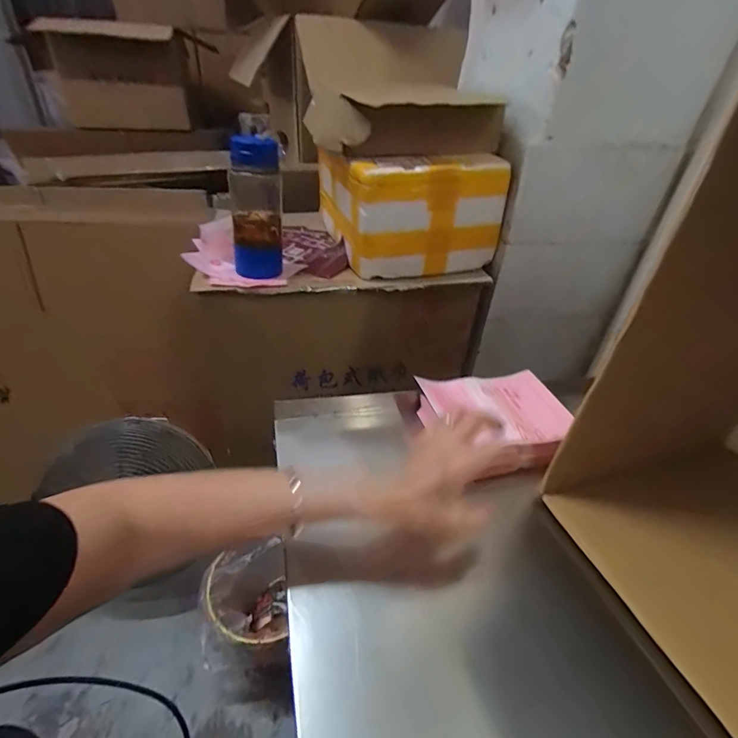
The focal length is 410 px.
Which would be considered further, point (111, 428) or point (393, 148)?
point (111, 428)

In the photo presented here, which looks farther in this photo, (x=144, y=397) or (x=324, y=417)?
(x=144, y=397)

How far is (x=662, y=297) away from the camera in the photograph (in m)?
0.418

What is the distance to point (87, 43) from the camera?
4.937ft

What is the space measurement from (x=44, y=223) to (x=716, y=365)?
1141 mm

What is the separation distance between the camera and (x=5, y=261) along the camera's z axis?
0.876 m

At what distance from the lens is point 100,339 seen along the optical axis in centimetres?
102.7

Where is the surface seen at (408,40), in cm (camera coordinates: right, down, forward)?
(9.9, -82.4, 103.5)

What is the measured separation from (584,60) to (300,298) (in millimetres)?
523

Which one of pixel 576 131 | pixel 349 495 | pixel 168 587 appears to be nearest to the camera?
pixel 349 495

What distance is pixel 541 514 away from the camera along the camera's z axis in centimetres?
45.4

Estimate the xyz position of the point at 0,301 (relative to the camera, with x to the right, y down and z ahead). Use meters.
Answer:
(-0.814, -0.149, 0.911)

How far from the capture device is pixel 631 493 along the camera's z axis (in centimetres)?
45.8

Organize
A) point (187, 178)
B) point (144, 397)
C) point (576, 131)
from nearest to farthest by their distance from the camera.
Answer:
1. point (576, 131)
2. point (144, 397)
3. point (187, 178)

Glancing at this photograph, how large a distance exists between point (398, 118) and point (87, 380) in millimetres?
989

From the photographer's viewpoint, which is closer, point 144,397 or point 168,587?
point 168,587

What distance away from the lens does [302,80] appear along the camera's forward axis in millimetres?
951

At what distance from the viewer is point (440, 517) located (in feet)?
1.152

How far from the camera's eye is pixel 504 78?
2.240 feet

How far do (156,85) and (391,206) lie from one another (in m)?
1.642

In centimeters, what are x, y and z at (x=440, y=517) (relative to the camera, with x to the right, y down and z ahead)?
(6.1, 12.6, 35.1)

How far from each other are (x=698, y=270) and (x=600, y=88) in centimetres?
36.8

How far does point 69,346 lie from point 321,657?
2.967ft
